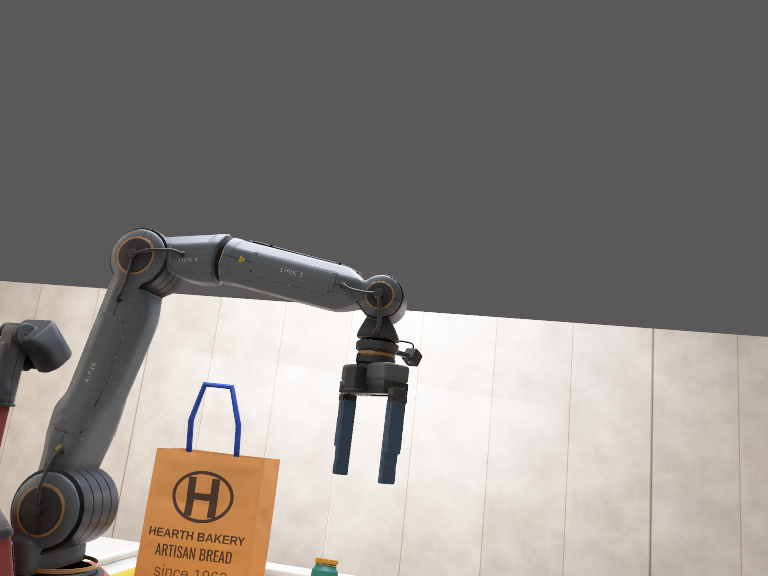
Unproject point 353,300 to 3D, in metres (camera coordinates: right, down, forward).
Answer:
(-0.049, 0.020, 1.035)

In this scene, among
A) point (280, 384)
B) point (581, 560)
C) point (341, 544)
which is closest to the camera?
point (581, 560)

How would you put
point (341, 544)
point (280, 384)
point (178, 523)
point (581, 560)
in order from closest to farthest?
point (178, 523) → point (581, 560) → point (341, 544) → point (280, 384)

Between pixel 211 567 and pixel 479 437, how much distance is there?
1184mm

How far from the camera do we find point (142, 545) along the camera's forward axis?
1695 mm

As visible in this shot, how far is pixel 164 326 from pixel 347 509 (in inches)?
44.57

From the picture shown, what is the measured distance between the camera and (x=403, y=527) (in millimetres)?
2476

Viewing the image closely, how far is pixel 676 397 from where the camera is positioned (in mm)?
2425

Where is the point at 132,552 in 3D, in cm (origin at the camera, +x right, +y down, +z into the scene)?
(-77.2, 81.2, 197.4)

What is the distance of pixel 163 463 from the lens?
5.712ft

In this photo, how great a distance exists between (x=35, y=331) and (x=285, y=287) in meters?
0.523

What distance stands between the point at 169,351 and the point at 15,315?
2.649 ft

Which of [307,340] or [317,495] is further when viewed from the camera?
[307,340]

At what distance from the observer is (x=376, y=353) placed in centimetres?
101.1

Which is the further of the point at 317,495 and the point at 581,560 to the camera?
the point at 317,495

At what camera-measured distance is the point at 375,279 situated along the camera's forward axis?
3.389 feet

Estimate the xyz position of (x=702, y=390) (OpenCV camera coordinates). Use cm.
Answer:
(119.7, 38.5, 241.6)

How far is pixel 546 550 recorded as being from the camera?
2372mm

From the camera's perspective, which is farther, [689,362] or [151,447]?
[151,447]

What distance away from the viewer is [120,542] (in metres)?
2.248

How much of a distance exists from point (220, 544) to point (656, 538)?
1568 mm

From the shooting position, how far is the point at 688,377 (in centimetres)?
243.5

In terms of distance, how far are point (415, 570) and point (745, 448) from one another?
4.250 feet
